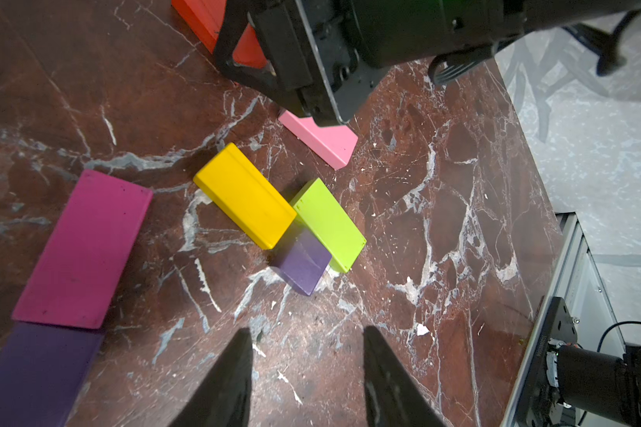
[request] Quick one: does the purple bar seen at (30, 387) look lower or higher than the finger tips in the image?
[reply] Lower.
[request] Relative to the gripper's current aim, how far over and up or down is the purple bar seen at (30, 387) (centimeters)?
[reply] 10.4 centimetres to the left and 1.7 centimetres down.
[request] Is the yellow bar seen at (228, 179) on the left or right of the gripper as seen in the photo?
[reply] Left.
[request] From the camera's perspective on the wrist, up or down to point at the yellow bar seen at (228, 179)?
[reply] Up.
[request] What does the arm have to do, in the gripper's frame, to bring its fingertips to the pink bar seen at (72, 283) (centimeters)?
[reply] 9.8 centimetres to the left, 0.7 centimetres up and 1.9 centimetres forward.
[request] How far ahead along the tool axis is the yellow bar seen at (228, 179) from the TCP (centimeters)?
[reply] 7.6 centimetres.
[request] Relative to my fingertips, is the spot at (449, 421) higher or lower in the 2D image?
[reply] Lower.
